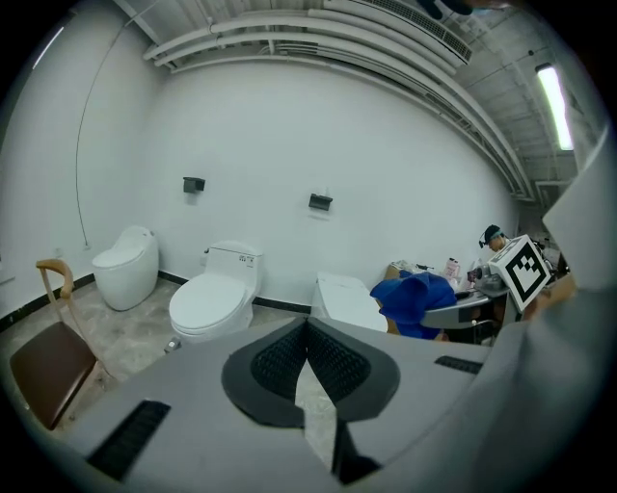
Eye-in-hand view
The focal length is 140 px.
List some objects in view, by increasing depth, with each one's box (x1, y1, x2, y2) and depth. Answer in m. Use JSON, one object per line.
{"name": "blue cloth", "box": [370, 271, 456, 339], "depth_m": 0.178}
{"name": "white toilet", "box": [170, 241, 262, 344], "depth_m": 0.624}
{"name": "white toilet", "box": [310, 272, 388, 332], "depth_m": 0.875}
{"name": "black toilet paper holder", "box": [183, 177, 205, 194], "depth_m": 0.994}
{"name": "black toilet paper holder", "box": [308, 194, 333, 211], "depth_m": 1.123}

